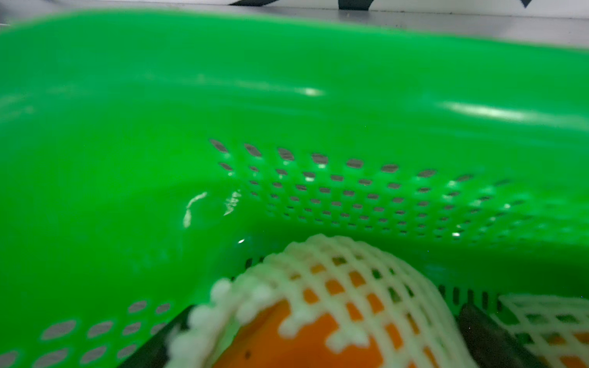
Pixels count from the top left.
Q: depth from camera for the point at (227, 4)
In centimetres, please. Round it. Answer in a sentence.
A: Seen from the camera, the point at (227, 4) lies at a depth of 17 centimetres.
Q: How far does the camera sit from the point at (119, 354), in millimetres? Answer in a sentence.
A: The point at (119, 354) has a depth from the camera of 107 millimetres.
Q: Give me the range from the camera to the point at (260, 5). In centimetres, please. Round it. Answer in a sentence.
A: The depth of the point at (260, 5) is 17 centimetres.
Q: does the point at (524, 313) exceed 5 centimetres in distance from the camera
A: yes
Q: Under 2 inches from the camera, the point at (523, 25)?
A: no
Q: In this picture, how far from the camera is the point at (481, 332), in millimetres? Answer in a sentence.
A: The point at (481, 332) lies at roughly 76 millimetres from the camera.
